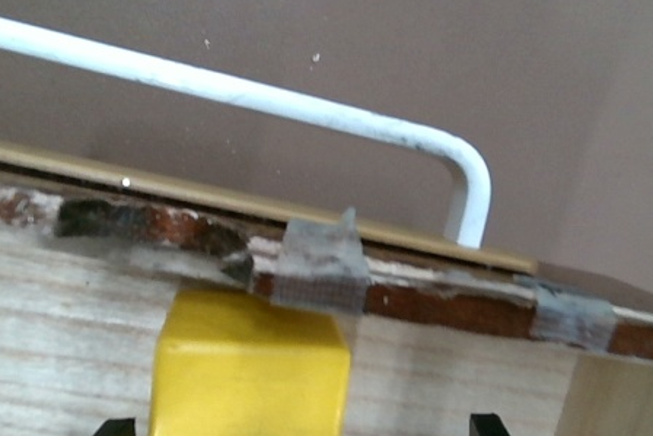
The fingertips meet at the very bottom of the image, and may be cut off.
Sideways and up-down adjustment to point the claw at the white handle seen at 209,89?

2.4 cm to the left; 9.6 cm up.

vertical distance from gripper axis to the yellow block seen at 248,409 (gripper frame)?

1.5 cm up.

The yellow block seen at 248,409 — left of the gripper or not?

Yes.

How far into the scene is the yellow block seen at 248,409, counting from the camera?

14.1 cm.

